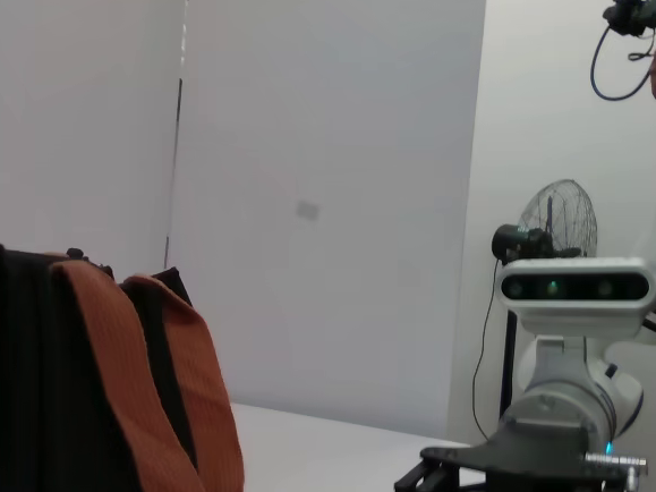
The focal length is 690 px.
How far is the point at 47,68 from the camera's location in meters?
0.675

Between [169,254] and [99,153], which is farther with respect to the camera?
[169,254]

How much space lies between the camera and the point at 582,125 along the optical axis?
2203 millimetres

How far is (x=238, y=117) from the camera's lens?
0.903 metres

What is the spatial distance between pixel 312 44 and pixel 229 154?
17.6 cm

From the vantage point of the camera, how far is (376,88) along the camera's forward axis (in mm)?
860

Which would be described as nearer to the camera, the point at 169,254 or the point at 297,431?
the point at 297,431

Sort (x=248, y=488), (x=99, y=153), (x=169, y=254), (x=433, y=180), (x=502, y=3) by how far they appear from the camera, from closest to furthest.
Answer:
(x=248, y=488) < (x=99, y=153) < (x=433, y=180) < (x=169, y=254) < (x=502, y=3)

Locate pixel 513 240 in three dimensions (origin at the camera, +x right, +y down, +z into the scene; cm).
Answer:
(57.9, -1.6, 217.1)

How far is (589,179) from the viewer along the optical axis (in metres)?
2.208

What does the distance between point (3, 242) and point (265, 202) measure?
345 millimetres

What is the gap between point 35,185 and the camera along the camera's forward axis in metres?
0.672

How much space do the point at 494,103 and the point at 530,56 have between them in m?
0.176

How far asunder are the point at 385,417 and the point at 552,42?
5.514 feet

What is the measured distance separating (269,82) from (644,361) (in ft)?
5.995

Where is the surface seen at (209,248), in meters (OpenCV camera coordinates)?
(-0.159, 0.004, 0.917)

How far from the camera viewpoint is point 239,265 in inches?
35.72

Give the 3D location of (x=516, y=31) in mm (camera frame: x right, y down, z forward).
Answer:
(587, -672, 2193)

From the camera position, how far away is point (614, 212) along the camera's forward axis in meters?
2.198

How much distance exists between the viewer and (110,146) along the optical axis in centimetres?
78.5

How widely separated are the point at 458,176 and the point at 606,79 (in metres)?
1.480

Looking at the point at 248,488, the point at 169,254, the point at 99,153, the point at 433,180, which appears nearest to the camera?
the point at 248,488

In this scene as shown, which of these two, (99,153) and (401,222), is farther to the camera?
(401,222)
